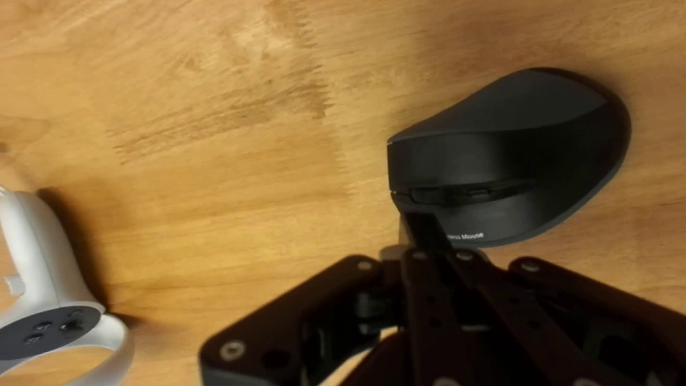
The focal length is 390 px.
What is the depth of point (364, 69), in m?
0.190
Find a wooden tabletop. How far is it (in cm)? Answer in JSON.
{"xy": [230, 214], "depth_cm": 24.0}
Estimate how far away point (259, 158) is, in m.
0.220
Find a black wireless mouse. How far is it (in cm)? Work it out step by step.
Position in the image: (508, 156)
Edge pixels: (476, 92), (549, 228)
Size in pixels = √((549 - 476)² + (228 - 92)²) = 154 px
Physical size ≈ 6.6 cm
Distance = focal length · physical size / size in pixels = 390 · 6.6 / 154 = 16.7 cm
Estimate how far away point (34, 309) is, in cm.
24.7
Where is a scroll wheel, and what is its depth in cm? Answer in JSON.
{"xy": [428, 197], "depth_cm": 17.8}
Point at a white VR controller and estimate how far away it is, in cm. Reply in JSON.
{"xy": [47, 273], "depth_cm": 24.9}
